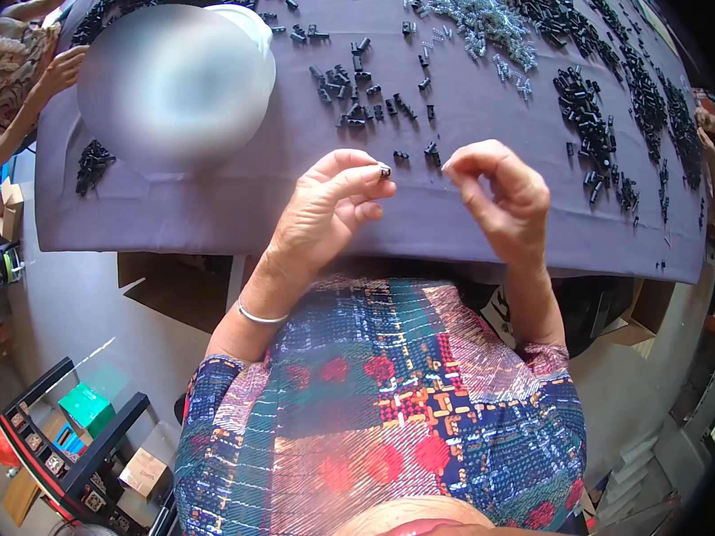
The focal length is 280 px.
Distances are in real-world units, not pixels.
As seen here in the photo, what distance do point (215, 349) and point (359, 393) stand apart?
0.185 meters

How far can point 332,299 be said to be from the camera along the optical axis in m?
0.274

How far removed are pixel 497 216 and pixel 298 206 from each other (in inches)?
6.16

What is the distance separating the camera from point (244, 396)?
225 millimetres

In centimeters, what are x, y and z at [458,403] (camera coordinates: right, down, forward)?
(7.6, 9.8, 17.4)

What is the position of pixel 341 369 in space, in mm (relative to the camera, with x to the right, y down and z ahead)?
(-12, 80, 208)

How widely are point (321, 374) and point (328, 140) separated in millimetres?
232

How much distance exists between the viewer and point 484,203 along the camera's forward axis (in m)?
0.189

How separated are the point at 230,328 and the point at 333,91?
0.282 m

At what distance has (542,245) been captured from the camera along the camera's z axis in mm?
190

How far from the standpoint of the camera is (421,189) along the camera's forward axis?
28.7cm

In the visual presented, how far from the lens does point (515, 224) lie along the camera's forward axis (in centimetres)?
18.2

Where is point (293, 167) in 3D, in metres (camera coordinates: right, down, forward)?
(-0.068, -0.109, 0.279)

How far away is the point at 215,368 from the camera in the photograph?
246 millimetres

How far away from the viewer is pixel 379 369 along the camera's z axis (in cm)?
21.1

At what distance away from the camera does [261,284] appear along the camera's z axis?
247mm
